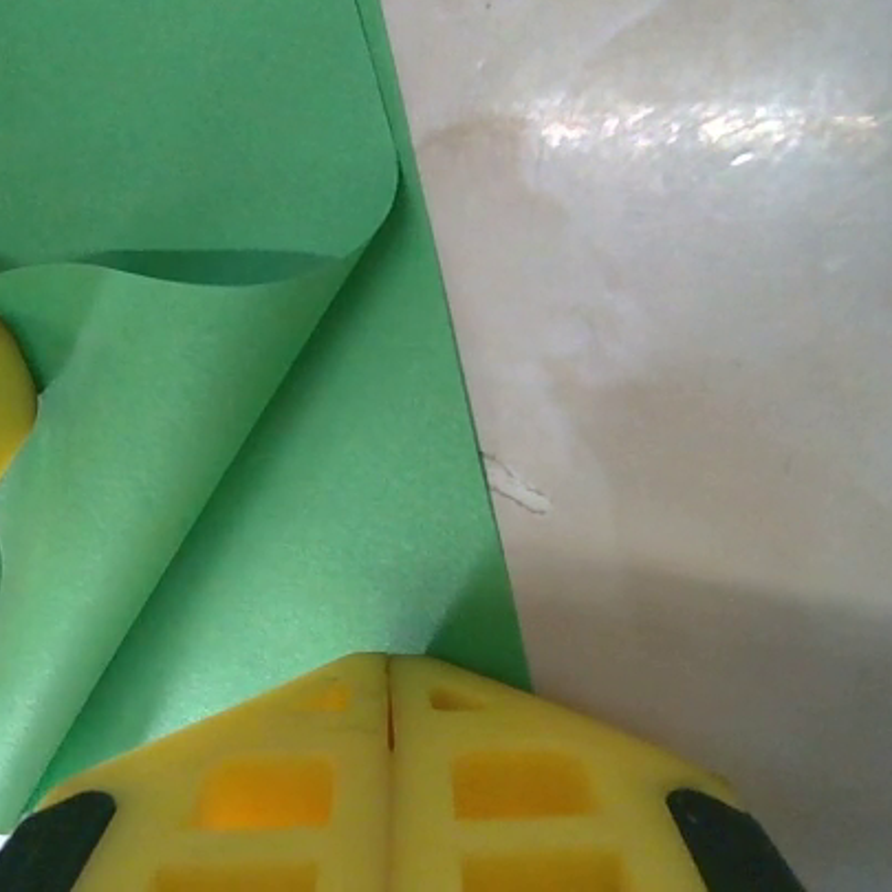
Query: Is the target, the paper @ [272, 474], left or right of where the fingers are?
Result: Left.
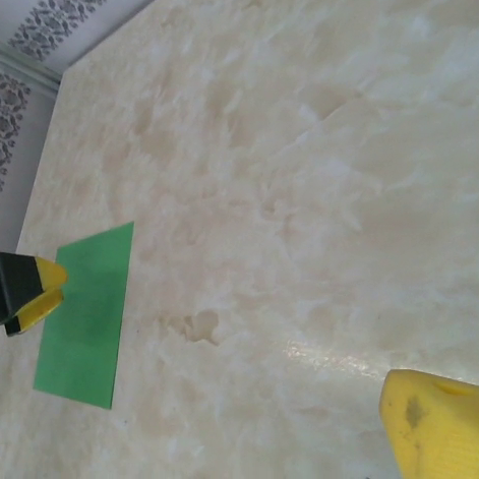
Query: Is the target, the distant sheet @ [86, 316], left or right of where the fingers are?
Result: Left.
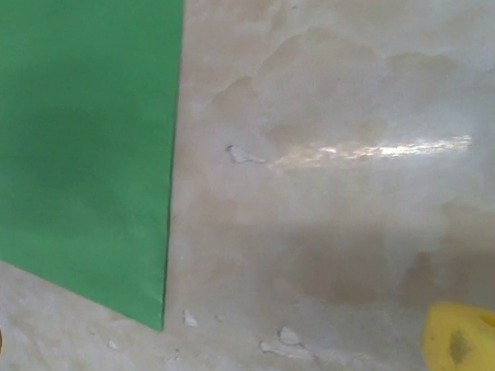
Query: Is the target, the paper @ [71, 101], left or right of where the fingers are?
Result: Left.
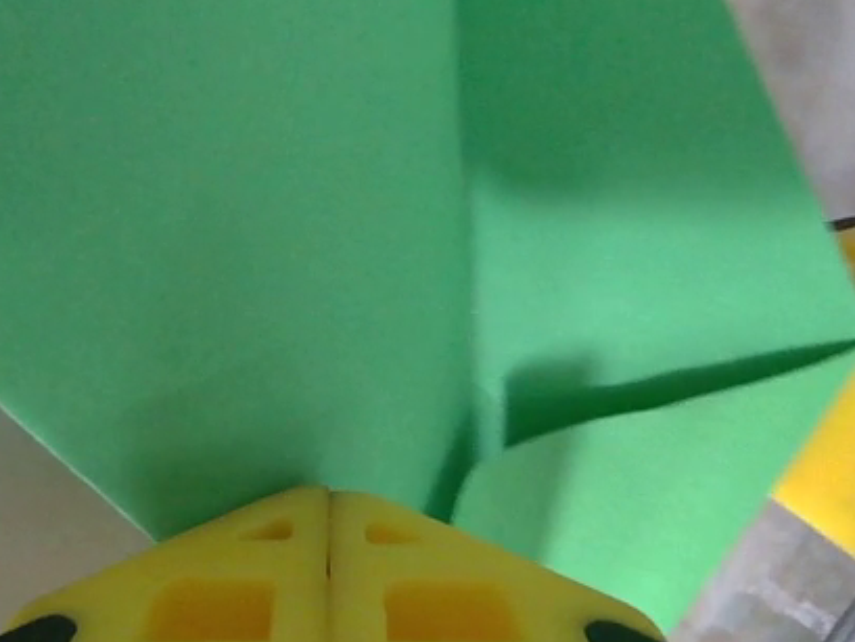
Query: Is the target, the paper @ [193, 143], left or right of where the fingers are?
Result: Left.
